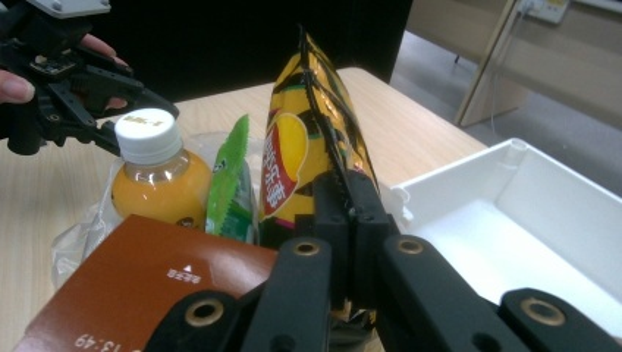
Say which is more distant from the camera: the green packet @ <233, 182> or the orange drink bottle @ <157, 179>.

the orange drink bottle

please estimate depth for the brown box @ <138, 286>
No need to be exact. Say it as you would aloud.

seventy-nine millimetres

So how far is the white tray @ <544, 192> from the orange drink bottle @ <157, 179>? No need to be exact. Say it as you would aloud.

three hundred sixty-three millimetres

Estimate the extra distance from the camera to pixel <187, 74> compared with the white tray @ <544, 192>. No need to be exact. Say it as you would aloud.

nine hundred forty millimetres

